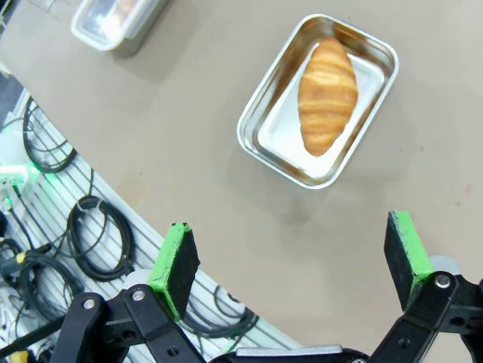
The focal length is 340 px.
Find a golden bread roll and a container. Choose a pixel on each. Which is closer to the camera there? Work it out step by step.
Golden bread roll: at (328, 93), depth ≈ 37.2 cm
Container: at (120, 8), depth ≈ 46.4 cm
Depths: 37.2 < 46.4
Closer: golden bread roll
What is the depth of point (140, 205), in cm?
45.7
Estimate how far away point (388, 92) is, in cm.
40.8
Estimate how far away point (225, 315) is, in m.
0.567
